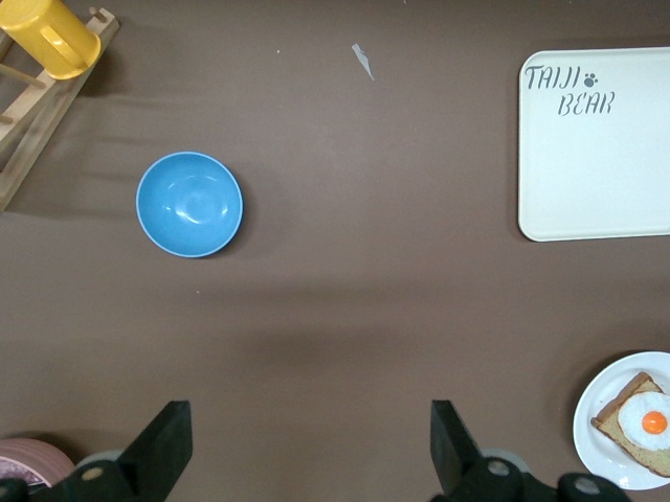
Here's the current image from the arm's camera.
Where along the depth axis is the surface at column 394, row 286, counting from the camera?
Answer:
597 mm
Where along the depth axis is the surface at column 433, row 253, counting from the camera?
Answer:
594 mm
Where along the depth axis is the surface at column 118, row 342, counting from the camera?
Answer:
591 mm
